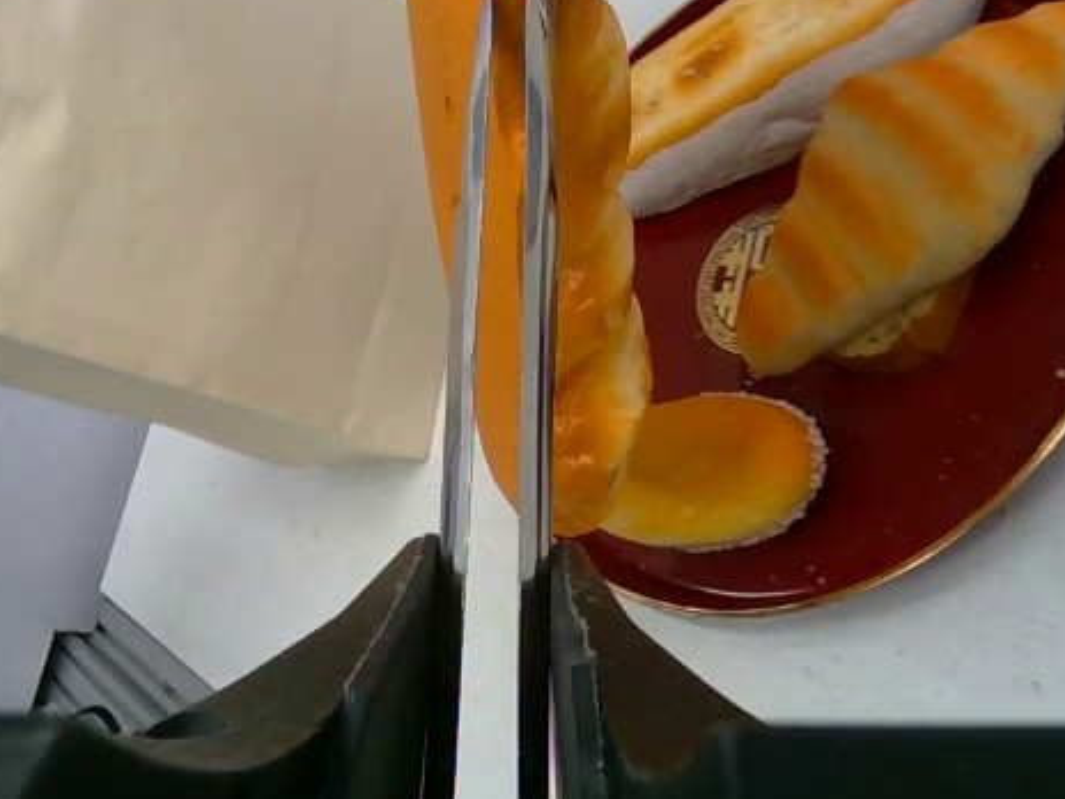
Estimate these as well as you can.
is the bun near (x=926, y=157) over 1.2 inches wide
Yes or no?
Answer:
Yes
The gold emblem — depth? Tell me briefly.
Answer:
Roughly 16 inches from the viewpoint.
Between the plate and the bag, which is at greater depth? Answer in a sentence.
Answer:
The bag, it's more distant.
Work out how far the bun near (x=926, y=157) is from the camera's viewpoint. Tell me briefly.
Answer:
Roughly 11 inches.
